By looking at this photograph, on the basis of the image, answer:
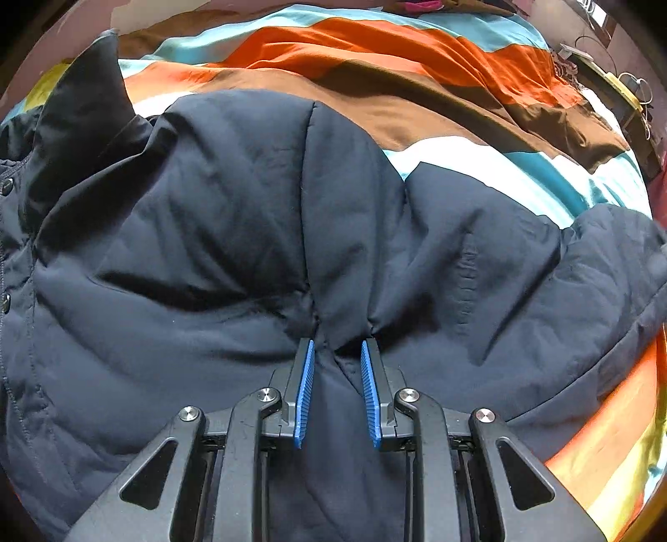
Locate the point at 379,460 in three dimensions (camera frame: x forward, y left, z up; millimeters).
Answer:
(102, -21, -90)

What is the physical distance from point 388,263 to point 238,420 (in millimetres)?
103

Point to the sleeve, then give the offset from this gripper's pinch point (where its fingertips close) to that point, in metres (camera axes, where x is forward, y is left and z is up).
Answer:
[521,259], offset (-0.002, -0.115, 0.048)

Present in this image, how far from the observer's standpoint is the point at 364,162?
140 mm

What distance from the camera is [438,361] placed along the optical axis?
124 mm

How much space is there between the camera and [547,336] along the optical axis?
0.116m

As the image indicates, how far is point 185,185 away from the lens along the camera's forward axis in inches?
4.68

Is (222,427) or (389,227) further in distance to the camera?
(389,227)

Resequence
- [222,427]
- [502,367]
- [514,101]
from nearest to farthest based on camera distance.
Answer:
1. [222,427]
2. [502,367]
3. [514,101]

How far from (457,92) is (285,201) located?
1.070ft

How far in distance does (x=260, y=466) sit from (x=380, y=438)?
0.036 metres

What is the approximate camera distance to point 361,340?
12.4 cm

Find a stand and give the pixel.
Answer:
(617,92)

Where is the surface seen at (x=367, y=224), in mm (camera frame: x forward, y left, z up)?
(130, -16, 28)

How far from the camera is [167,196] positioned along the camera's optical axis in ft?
0.393

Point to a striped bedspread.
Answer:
(417, 63)

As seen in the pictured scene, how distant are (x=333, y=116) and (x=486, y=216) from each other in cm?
11.3

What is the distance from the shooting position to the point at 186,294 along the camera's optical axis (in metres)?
0.119

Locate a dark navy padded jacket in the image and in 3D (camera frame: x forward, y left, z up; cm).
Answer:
(234, 234), at (12.1, 5.3, 2.3)

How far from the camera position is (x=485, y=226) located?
13.2cm

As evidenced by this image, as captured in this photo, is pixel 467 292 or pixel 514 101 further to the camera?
pixel 514 101
